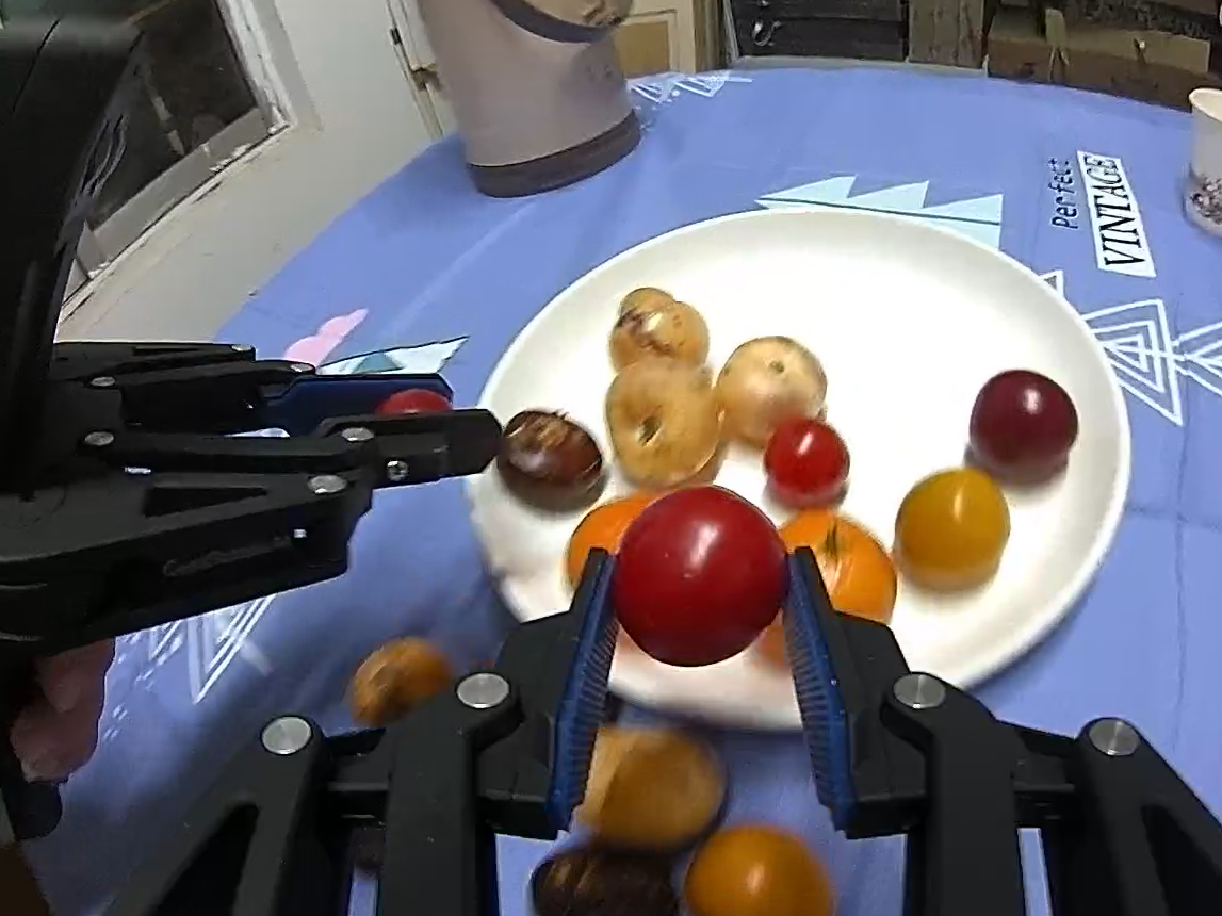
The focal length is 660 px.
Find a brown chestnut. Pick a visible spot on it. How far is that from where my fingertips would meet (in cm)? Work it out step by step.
Where the fingertips would meet: at (703, 586), depth ≈ 12.9 cm
Brown chestnut: at (550, 461), depth ≈ 24.0 cm
Forward = object depth − fingertip depth = 24.0 − 12.9 = 11.1 cm
Right of the fingertips ≈ -5.6 cm
Down from the fingertips ≈ -1.6 cm
Total distance = √(forward² + right² + down²) = √(11.1² + (-5.6)² + (-1.6)²) = 12.5 cm
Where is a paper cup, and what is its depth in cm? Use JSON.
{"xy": [1214, 207], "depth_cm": 31.3}
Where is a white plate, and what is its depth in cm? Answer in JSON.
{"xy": [911, 313], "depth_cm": 30.0}
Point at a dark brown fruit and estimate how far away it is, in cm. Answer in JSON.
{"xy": [598, 899], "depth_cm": 13.5}
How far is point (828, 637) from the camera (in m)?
0.088
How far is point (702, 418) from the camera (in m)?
0.236
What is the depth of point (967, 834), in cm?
4.8
